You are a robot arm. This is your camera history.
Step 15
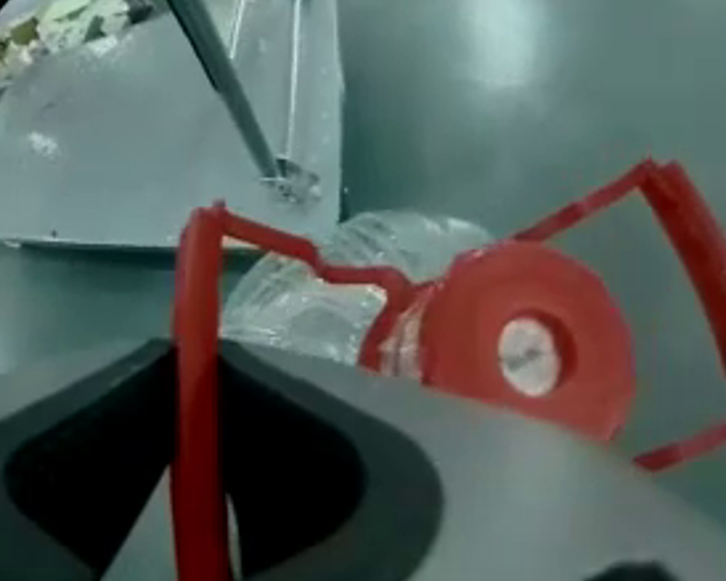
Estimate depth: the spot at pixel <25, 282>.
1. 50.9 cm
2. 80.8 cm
2.
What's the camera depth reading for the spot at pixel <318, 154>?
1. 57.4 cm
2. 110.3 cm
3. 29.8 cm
1.
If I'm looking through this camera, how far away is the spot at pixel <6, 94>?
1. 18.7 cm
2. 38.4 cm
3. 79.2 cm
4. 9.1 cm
3.
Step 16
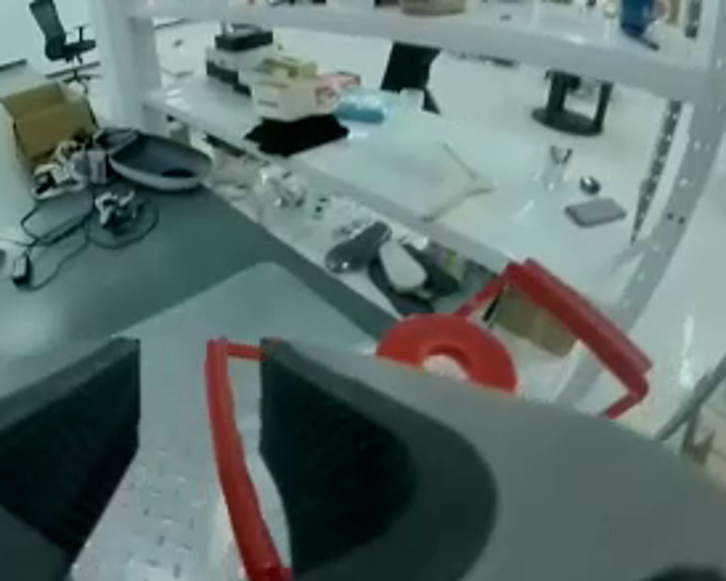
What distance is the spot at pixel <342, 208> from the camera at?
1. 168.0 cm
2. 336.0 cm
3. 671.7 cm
1.
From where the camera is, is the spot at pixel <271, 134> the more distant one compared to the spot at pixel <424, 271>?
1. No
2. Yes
1.
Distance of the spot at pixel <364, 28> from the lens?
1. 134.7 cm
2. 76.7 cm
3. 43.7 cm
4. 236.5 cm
2.
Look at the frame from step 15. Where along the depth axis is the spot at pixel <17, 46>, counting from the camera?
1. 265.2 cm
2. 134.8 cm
2.
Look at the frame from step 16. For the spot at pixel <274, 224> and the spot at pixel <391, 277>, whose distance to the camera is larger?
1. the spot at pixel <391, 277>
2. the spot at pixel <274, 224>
2.
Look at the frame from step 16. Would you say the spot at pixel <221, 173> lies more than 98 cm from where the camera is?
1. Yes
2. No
1.
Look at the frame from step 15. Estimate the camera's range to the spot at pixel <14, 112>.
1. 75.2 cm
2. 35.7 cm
1.
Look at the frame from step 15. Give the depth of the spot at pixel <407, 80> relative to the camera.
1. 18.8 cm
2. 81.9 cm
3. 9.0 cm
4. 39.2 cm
2.
